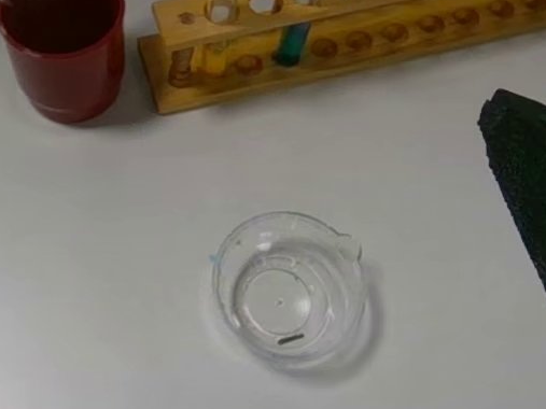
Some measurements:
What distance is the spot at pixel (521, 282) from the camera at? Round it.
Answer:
49 cm
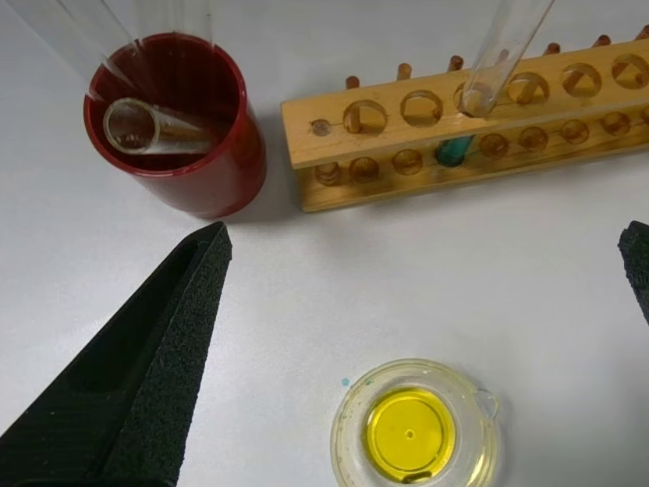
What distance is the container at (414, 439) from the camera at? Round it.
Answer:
30 cm
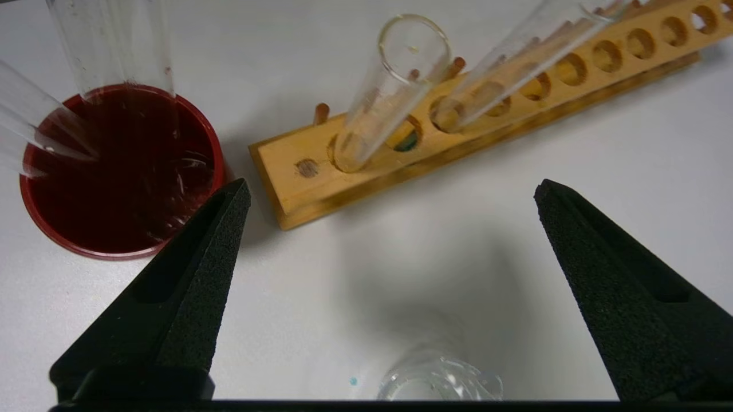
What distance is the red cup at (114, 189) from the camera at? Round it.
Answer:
21 cm
